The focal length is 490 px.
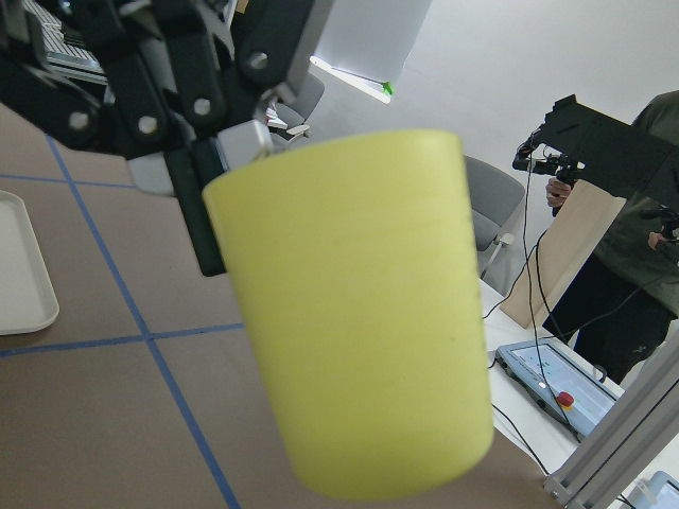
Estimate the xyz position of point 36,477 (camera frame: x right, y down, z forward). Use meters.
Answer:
(-0.249, 0.184, 0.399)

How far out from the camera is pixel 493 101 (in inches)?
108.00

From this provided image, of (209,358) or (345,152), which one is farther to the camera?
(209,358)

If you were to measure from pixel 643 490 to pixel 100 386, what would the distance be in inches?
34.31

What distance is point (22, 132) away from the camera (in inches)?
36.57

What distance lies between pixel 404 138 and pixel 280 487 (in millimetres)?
450

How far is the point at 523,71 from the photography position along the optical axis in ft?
8.571

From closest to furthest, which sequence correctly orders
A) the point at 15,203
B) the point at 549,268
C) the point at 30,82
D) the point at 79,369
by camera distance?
the point at 30,82 < the point at 79,369 < the point at 15,203 < the point at 549,268

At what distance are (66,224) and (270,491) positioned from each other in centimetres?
50.2

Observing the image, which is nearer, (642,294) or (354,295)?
(354,295)

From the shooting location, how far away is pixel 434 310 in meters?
0.123

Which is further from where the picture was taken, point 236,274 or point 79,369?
point 79,369

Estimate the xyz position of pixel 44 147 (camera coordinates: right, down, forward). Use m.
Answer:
(-0.550, -0.195, 0.908)

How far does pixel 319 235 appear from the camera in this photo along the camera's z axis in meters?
0.116

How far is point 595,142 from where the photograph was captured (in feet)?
3.822

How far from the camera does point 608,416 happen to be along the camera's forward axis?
55.7cm

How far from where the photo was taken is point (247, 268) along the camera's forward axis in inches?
4.98

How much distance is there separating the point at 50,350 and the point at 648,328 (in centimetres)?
154.8

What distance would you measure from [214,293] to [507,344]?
760mm

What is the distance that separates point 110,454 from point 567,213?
1122mm

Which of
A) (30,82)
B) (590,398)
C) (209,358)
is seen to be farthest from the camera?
(590,398)

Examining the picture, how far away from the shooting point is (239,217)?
124 mm

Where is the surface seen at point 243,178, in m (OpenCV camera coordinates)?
(-0.024, -0.018, 0.120)
